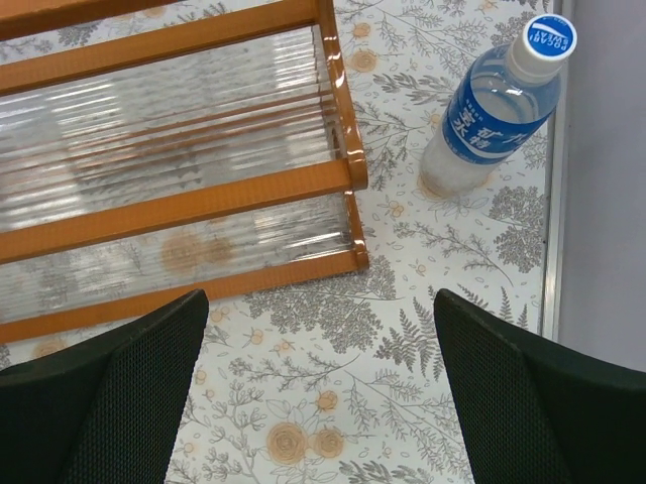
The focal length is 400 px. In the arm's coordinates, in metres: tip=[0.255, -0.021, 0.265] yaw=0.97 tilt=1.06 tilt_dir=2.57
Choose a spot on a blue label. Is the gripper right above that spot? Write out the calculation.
Blue label: pixel (550, 35)
Going straight down, the gripper lands at: (335, 312)
Offset right in the picture ≈ 0.122 m
Offset up in the picture ≈ 0.143 m
Picture right, in the arm's axes = (cos(yaw), sin(yaw)) = (cos(0.97), sin(0.97)) = (0.565, 0.825)
Picture up, in the arm's axes = (-sin(yaw), cos(yaw)) = (-0.825, 0.565)
Move = offset right · picture right + offset up · picture up = 0.122 · (0.565, 0.825) + 0.143 · (-0.825, 0.565) = (-0.049, 0.181) m
New position = tip + move = (0.255, -0.021) + (-0.049, 0.181) = (0.206, 0.160) m
Length of the move = √((-0.049)² + 0.181²) = 0.188 m
Lined up (within 0.02 m)? 0.188 ≥ 0.02, so no
